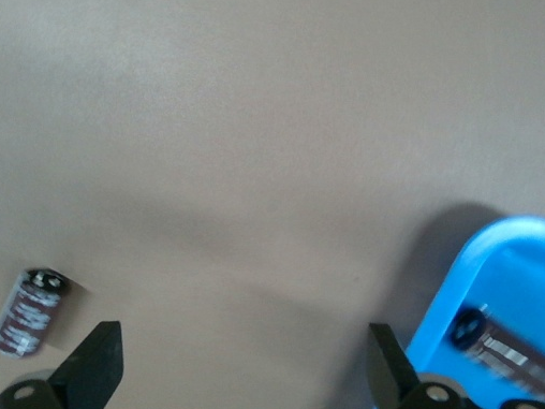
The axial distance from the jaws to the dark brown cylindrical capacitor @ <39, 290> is 3 inches.
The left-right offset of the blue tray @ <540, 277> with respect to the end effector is 7 inches to the right.
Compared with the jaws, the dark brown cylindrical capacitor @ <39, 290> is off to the left.
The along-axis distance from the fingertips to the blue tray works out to 4 inches.
